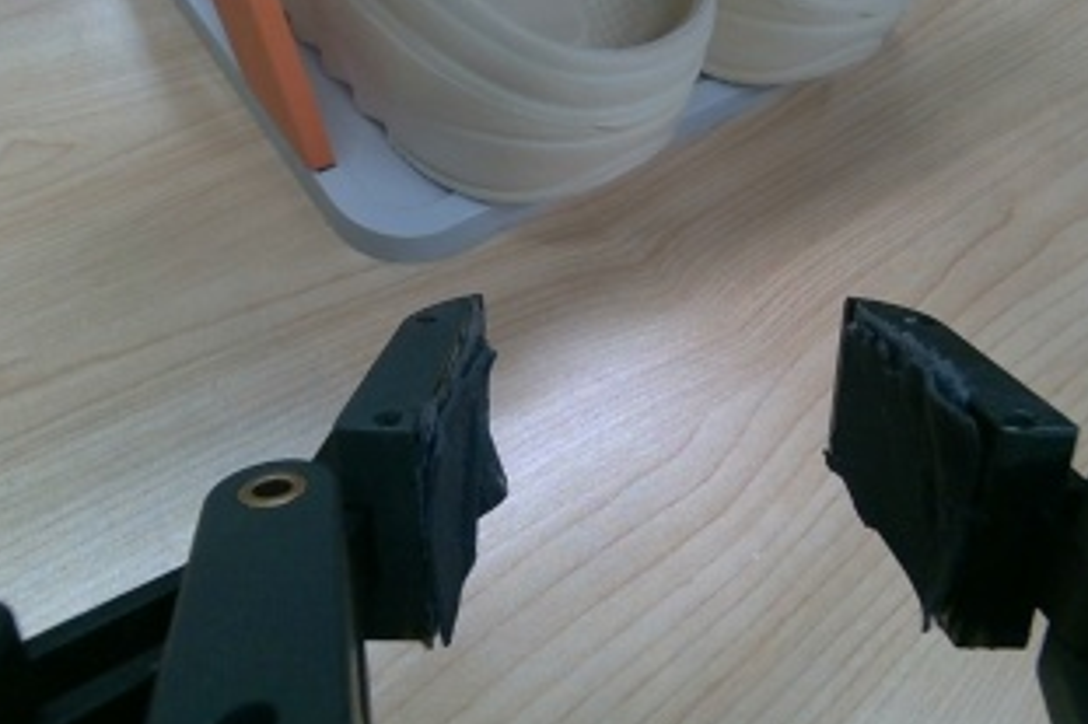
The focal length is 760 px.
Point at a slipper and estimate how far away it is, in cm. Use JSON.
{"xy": [512, 40], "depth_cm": 16.6}
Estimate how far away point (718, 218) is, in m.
0.24
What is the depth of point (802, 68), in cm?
23.7
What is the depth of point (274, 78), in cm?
18.4
